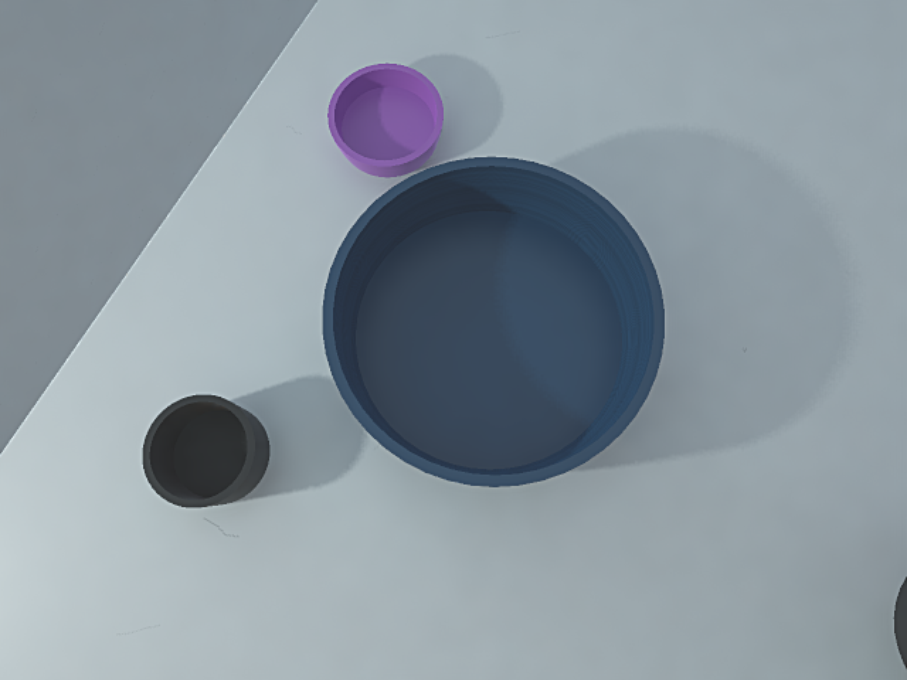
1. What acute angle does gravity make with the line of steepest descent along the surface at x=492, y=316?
~90 degrees.
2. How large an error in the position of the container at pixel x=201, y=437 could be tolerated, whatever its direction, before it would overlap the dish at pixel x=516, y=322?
~3.9 cm.
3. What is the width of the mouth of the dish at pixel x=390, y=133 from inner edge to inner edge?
~4.8 cm.
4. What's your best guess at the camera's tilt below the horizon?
~76 degrees.
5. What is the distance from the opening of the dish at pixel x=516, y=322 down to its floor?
~3.6 cm.
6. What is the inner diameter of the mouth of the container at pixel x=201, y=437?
~3.9 cm.
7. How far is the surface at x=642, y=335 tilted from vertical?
~3 degrees.
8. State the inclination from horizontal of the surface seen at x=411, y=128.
~0 degrees.
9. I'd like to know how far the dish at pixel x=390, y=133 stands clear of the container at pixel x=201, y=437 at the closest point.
~12.2 cm.
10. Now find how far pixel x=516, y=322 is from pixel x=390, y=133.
~11.2 cm.
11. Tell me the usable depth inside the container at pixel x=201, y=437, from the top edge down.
~2.1 cm.
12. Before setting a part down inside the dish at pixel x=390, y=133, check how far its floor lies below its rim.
~1.2 cm.
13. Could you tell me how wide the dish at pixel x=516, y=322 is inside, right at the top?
~12.5 cm.
